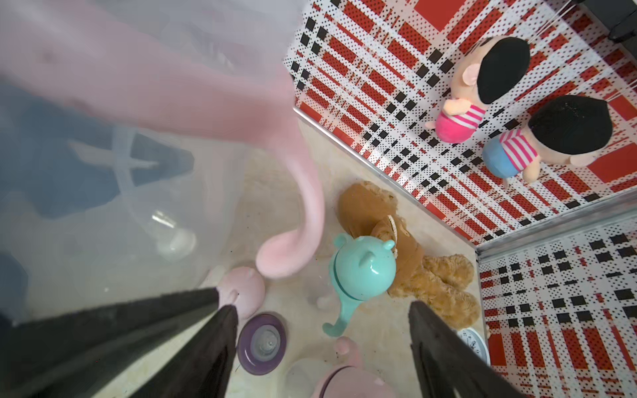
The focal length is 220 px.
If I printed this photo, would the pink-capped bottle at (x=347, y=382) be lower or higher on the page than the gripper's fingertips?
lower
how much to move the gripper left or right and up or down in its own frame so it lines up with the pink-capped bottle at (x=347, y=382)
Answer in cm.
2.5 centimetres right / 16.5 centimetres down
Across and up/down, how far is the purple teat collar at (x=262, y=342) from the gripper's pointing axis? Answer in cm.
8.0 centimetres left / 21.3 centimetres down
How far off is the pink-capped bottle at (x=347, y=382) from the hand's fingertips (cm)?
17.7 centimetres
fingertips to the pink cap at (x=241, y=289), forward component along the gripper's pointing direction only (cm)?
15.1 centimetres
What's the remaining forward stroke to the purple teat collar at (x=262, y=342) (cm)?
12.4 centimetres
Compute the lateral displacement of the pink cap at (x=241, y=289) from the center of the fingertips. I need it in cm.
10.8 centimetres left
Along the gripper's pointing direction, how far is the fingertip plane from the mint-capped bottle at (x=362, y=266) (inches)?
5.1 inches
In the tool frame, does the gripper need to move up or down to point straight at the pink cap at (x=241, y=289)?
down
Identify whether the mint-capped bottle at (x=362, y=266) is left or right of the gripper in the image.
right
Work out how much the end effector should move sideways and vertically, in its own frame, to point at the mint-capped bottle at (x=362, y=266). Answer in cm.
4.5 centimetres right / 9.0 centimetres down
